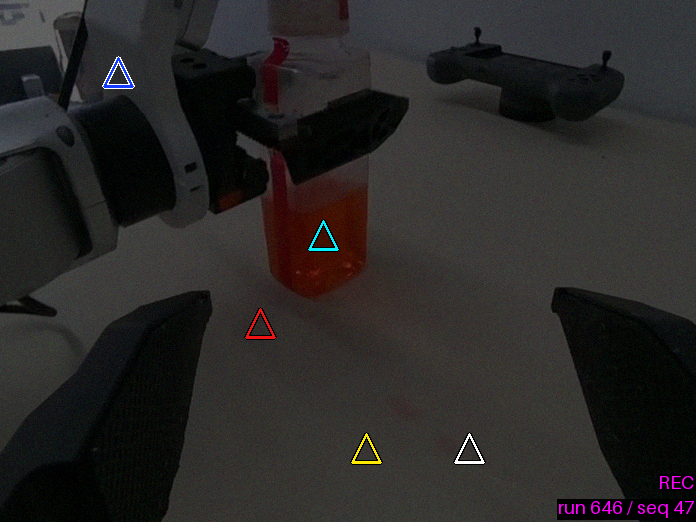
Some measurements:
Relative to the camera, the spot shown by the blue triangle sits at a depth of 19.7 cm.
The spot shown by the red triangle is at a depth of 28.0 cm.
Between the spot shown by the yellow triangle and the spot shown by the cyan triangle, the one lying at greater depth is the spot shown by the cyan triangle.
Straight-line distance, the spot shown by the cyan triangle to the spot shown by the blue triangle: 13.9 cm.
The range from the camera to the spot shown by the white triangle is 21.4 cm.
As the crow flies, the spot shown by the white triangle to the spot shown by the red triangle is 12.6 cm.
